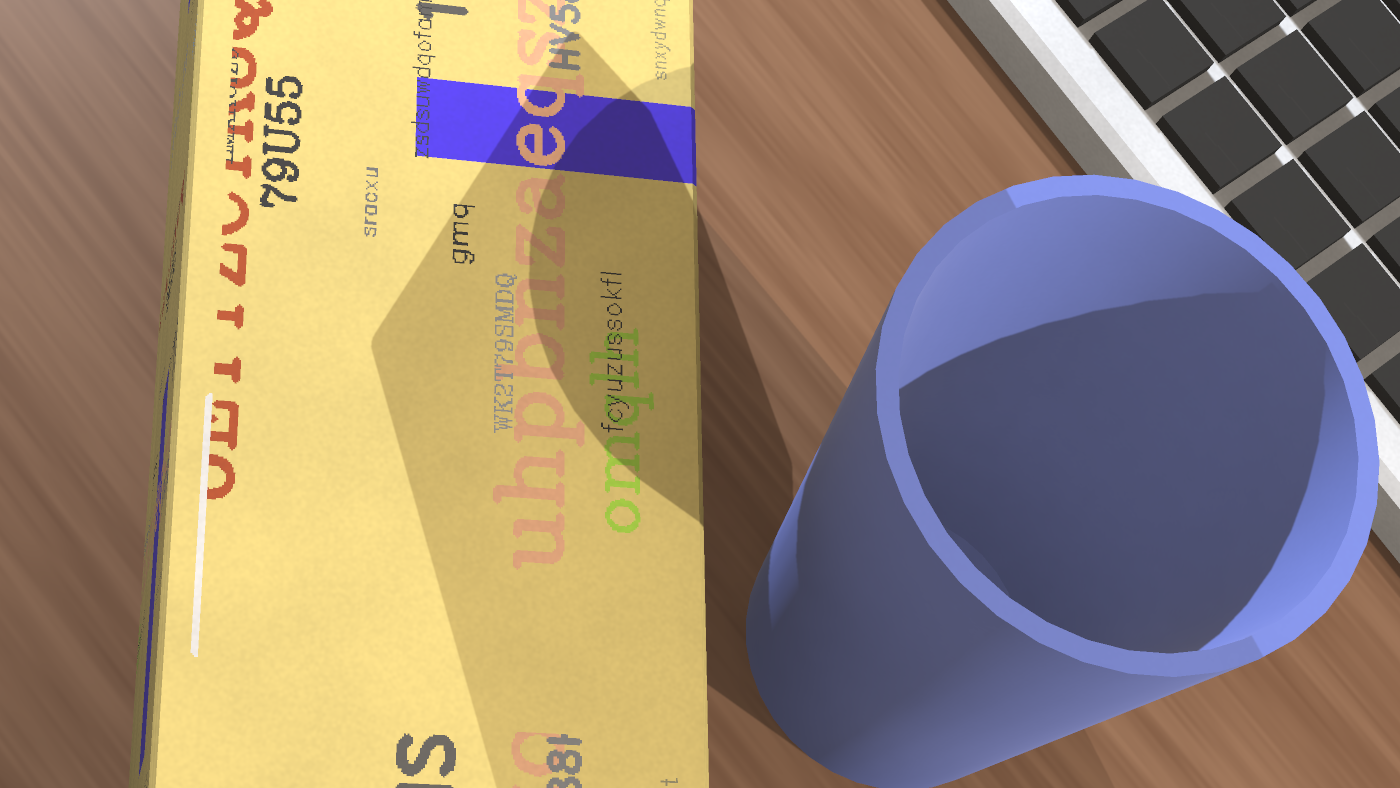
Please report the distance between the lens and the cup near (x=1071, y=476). 40.5 cm
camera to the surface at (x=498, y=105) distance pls 37.4 cm
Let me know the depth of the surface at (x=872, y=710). 37.9 cm
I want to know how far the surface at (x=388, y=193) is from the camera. 36.5 cm
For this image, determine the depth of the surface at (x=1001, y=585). 43.1 cm
